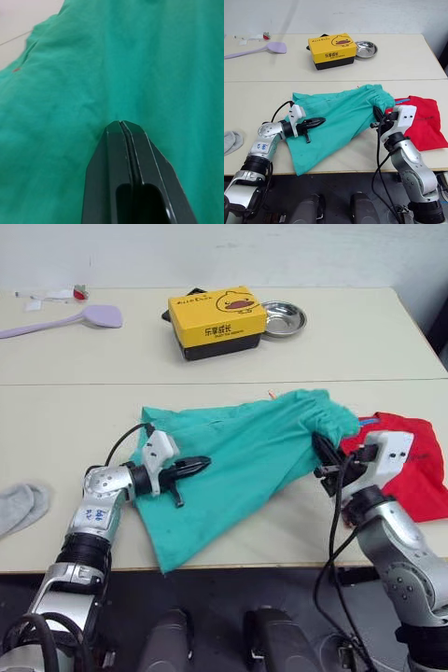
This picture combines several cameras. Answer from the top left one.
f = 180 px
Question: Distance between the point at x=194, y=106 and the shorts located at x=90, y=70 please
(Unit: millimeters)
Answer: 57 mm.

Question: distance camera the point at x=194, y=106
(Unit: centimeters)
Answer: 9.5 cm.

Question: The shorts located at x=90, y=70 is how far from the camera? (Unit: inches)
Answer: 3.9 in.

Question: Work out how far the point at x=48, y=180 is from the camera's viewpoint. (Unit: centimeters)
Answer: 7.6 cm.

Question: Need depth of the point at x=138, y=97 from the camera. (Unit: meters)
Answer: 0.104 m.

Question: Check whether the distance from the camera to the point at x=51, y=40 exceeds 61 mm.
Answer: Yes.

